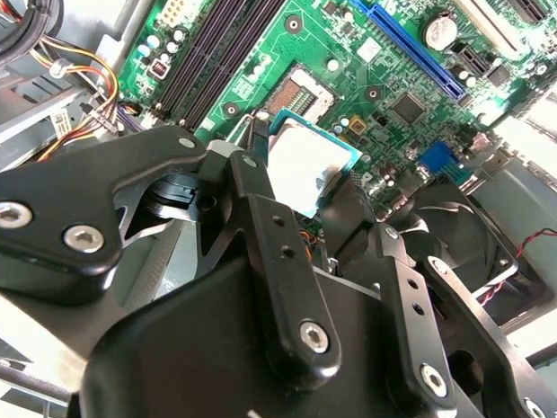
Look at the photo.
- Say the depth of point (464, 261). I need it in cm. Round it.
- about 20 cm
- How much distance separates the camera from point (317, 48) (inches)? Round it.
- about 10 in
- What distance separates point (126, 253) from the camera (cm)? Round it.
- about 32 cm
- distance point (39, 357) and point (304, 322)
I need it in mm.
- about 47 mm
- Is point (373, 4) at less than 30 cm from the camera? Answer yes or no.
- yes
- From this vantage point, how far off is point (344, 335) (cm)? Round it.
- about 8 cm
